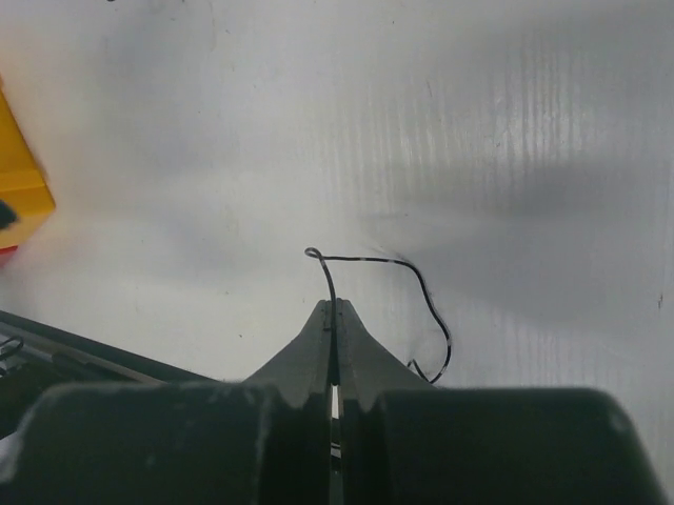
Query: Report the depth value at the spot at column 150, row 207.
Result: 10.7 in
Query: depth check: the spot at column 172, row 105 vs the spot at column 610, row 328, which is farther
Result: the spot at column 172, row 105
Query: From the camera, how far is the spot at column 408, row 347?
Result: 7.5 in
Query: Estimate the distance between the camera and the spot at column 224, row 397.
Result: 1.3 in
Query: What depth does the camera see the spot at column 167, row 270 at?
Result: 11.1 in
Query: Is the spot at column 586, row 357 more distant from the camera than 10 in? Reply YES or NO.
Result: NO
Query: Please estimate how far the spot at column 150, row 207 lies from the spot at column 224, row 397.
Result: 10.6 in
